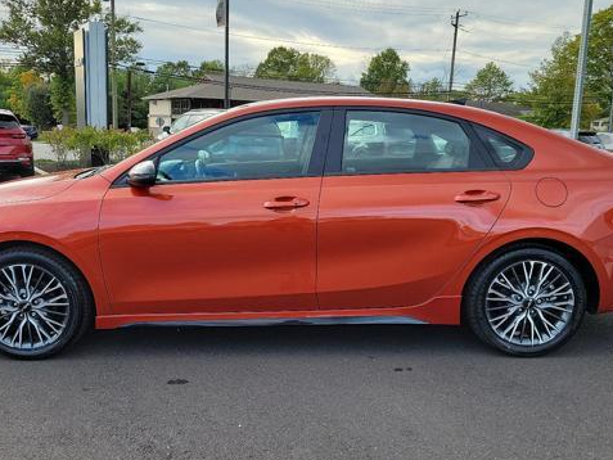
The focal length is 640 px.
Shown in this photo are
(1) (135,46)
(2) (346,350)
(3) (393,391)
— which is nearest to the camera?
(3) (393,391)

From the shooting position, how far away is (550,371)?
399 cm

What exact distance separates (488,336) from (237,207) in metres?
1.86

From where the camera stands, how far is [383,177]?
405 cm

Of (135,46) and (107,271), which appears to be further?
(135,46)

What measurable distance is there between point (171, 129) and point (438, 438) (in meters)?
12.4

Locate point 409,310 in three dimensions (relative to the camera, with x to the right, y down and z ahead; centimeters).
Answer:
(67, 52, 412)

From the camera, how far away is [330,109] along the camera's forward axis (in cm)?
413

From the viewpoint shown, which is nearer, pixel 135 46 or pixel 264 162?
pixel 264 162

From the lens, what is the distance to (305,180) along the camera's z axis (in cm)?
399

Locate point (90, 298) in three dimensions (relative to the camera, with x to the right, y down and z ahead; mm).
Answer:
(-1367, 435, 4001)

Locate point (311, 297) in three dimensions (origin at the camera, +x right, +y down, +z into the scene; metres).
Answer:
(0.03, 0.43, 4.02)

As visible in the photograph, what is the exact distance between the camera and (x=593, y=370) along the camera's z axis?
403 cm

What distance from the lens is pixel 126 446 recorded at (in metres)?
2.96

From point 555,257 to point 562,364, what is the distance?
27.3 inches

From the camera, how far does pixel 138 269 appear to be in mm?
3911

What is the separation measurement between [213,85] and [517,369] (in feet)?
218

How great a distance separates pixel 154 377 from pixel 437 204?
2.03 metres

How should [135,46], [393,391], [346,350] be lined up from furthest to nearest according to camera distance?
[135,46] > [346,350] > [393,391]

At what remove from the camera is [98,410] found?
3.32 m

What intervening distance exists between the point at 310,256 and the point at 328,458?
1391 millimetres

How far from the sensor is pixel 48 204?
12.9 feet

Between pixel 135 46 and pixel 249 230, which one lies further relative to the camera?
pixel 135 46
